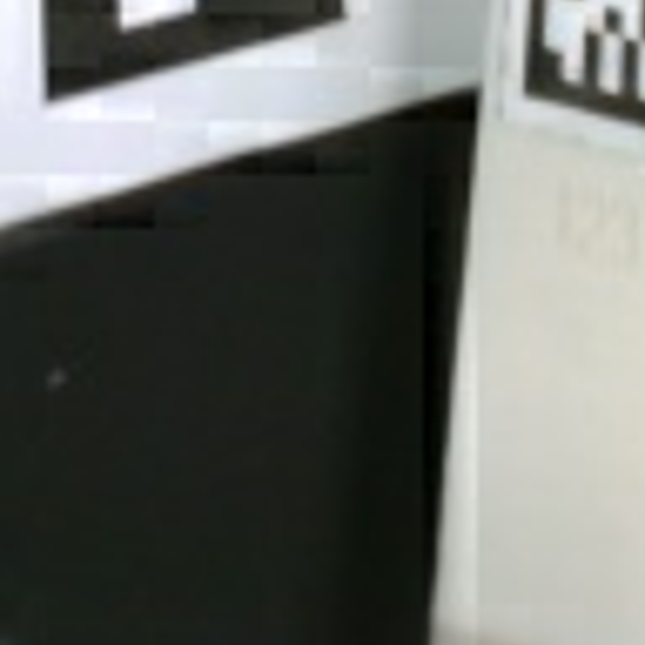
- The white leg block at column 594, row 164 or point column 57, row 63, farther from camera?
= point column 57, row 63
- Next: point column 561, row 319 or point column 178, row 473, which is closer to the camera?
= point column 561, row 319
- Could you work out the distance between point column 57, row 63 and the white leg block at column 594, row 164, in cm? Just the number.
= 8.9
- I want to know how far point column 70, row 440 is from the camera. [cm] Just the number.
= 15.7
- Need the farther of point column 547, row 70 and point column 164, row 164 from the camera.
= point column 164, row 164
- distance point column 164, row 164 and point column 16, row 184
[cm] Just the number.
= 2.2
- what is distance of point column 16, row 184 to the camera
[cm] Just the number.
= 16.8
